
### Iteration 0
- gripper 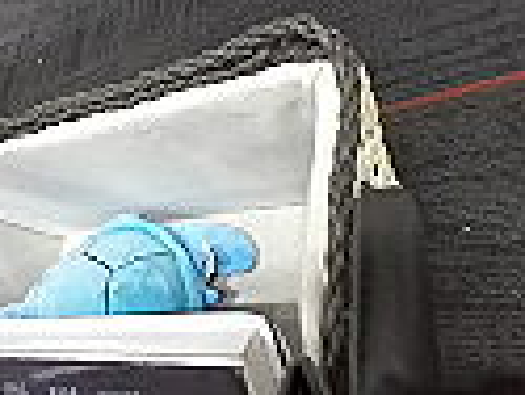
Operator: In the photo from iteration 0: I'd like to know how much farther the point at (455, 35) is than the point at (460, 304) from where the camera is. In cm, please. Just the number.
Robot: 6.4

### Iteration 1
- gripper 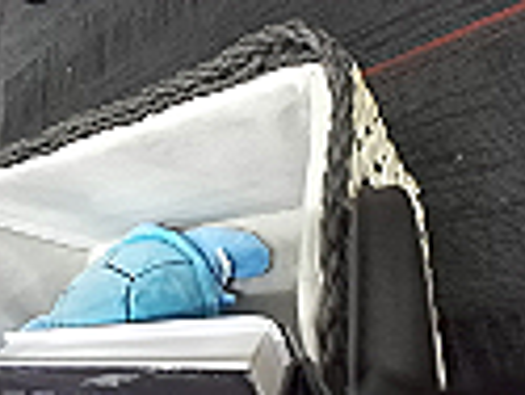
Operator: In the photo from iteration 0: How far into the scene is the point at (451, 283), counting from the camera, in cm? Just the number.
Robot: 24.7

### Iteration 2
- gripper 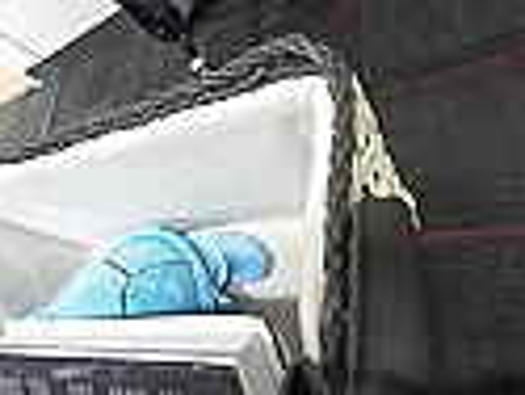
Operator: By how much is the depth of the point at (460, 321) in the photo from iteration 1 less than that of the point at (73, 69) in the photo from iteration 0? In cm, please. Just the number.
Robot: 30.5
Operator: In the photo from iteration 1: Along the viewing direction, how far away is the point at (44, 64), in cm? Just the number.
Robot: 80.8
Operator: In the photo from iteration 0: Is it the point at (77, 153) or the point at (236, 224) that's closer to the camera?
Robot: point at (77, 153)
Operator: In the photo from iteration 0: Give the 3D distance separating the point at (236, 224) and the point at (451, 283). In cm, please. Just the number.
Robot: 16.8
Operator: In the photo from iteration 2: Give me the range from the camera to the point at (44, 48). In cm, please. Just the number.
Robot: 165.1
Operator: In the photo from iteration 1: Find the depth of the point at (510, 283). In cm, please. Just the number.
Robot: 27.7
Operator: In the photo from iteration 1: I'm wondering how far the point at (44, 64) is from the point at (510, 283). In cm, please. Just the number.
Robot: 92.5
